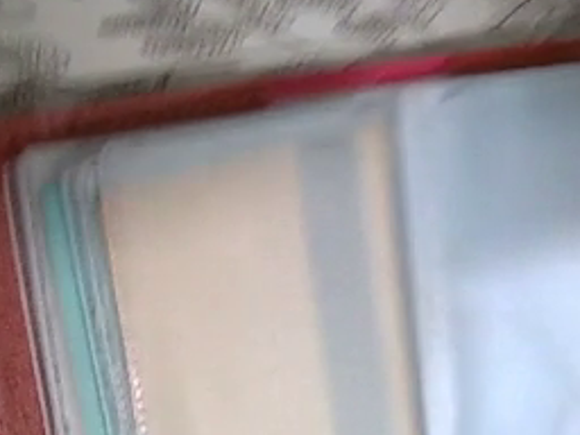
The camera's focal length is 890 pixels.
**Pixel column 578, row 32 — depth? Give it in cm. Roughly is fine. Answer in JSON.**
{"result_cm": 20}

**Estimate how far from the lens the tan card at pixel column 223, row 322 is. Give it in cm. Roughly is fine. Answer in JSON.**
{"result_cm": 15}

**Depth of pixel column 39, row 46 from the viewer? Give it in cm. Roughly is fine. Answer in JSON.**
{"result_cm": 14}

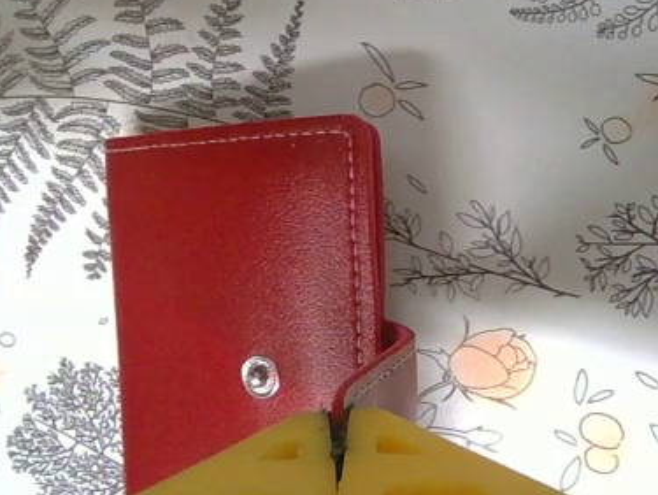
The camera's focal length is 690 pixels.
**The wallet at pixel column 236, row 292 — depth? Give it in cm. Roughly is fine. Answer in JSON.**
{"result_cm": 14}

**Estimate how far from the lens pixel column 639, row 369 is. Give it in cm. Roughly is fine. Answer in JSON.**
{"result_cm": 15}

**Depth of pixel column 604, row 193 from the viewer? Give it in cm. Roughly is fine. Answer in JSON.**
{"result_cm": 14}

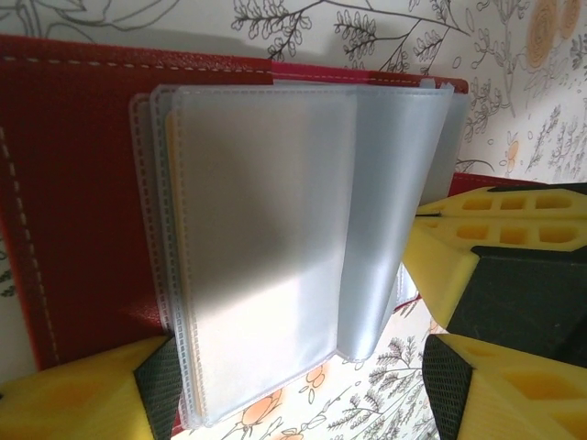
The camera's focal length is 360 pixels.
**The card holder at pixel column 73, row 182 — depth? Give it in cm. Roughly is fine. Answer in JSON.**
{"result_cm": 7}

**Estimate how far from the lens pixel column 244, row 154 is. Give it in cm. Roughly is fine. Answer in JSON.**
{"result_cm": 8}

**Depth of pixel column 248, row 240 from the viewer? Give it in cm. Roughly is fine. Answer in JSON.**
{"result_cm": 9}

